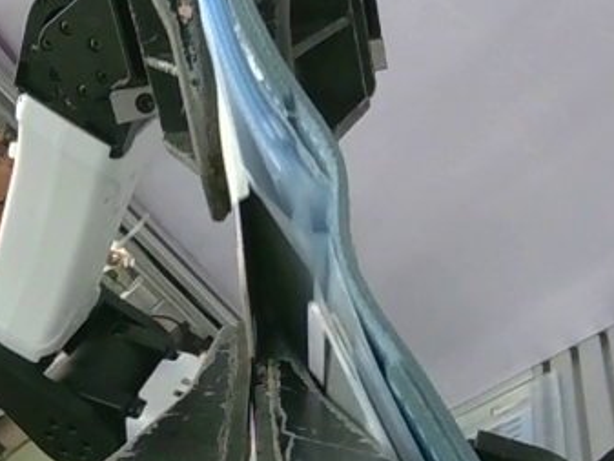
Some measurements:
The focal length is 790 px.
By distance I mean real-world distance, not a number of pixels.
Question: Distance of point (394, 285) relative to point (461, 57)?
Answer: 22.5 cm

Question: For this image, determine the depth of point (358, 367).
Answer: 10.9 cm

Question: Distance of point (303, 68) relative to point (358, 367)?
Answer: 11.6 cm

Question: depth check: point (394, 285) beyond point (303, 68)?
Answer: yes

